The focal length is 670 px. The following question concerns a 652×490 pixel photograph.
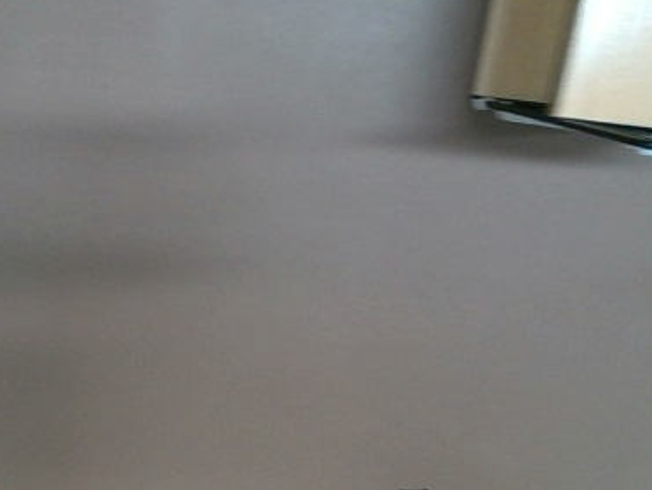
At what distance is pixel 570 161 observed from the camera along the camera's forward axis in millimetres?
586

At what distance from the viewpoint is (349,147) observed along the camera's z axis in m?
0.560

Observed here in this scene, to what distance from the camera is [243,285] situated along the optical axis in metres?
0.582

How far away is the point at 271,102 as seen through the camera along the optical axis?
54.1cm

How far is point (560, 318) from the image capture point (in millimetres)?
627

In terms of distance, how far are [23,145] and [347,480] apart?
1.400 ft

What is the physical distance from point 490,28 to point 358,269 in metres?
0.220

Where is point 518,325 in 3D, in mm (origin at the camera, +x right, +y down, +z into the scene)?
(171, 72, 624)

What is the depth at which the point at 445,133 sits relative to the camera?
56.6cm

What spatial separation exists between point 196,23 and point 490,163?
0.872ft

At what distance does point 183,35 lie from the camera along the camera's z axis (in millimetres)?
518

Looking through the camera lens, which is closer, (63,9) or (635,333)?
(63,9)

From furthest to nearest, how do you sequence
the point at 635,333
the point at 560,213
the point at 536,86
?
the point at 635,333, the point at 560,213, the point at 536,86

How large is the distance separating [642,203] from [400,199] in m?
0.208

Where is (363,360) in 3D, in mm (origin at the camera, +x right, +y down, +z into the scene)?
(32, 104, 616)

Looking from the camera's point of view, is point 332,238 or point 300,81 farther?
point 332,238

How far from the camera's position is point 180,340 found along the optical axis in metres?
0.589

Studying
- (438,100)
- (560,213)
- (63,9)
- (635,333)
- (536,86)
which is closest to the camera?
(536,86)

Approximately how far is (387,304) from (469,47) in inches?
8.79

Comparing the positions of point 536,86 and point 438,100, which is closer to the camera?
point 536,86

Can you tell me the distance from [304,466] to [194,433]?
0.110m

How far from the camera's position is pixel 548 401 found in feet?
2.134

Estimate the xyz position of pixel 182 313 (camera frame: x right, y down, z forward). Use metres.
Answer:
(-0.127, 0.060, 0.582)
